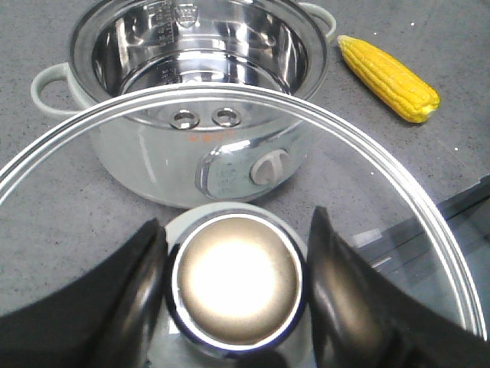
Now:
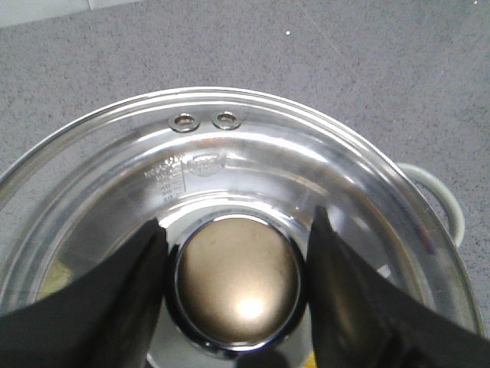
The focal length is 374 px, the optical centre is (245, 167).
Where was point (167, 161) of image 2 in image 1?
out of view
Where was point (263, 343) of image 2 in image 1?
moved
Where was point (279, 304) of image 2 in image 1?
moved
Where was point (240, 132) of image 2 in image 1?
out of view
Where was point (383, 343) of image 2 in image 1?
on the gripper
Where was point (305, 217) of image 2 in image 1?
out of view
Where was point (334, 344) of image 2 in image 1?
on the gripper
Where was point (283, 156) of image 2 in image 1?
out of view
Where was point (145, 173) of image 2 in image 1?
out of view
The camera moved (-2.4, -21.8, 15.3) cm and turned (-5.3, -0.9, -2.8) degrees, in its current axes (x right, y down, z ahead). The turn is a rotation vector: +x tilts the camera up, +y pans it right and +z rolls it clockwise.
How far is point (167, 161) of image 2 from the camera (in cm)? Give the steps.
Same point in image 1: out of view, so can't triangulate
Depth by eye ≈ 16.5 cm
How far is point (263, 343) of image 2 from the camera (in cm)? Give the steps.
Same point in image 1: it moved, so can't triangulate
Depth by eye ≈ 10.1 cm
